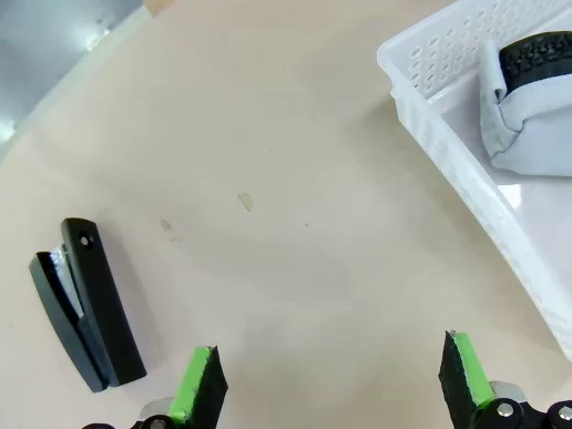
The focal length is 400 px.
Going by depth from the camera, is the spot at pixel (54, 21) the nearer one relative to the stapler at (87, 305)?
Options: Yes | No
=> No
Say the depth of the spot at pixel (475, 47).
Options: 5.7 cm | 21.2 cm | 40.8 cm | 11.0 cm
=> 21.2 cm
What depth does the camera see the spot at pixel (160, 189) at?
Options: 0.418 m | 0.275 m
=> 0.275 m
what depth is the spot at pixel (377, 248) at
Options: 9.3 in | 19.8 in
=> 9.3 in
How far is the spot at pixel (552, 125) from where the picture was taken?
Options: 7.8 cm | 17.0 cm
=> 17.0 cm
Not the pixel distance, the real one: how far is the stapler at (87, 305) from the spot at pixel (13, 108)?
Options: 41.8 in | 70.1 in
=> 70.1 in
